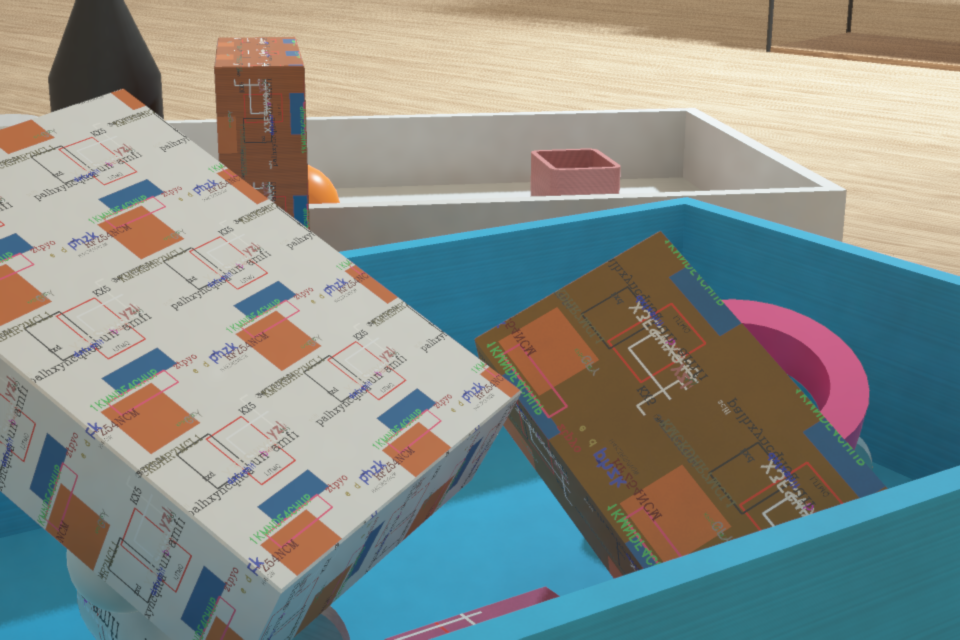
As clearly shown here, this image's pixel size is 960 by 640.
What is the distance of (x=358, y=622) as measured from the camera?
2.139 ft

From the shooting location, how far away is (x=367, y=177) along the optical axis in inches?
58.91

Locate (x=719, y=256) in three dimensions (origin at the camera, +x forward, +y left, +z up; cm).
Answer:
(90.9, -15.0, 4.0)

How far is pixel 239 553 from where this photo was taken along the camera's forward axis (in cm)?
45.4

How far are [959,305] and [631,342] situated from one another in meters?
0.251

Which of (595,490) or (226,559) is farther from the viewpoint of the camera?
(595,490)

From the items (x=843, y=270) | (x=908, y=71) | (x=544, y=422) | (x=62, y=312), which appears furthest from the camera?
(x=908, y=71)

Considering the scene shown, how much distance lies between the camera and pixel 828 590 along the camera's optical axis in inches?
19.13

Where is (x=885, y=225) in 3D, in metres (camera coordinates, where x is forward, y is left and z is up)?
(1.370, -0.384, 0.089)

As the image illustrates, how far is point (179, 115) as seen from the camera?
191.8 cm

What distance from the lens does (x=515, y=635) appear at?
1.361ft

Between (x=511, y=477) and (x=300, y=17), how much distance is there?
2.406 m

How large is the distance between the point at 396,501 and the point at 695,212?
1.526ft

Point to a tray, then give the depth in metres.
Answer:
(573, 178), 1.364 metres

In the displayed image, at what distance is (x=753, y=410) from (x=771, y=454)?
0.020 m

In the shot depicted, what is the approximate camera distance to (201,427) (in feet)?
1.605

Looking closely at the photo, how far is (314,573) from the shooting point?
1.545ft
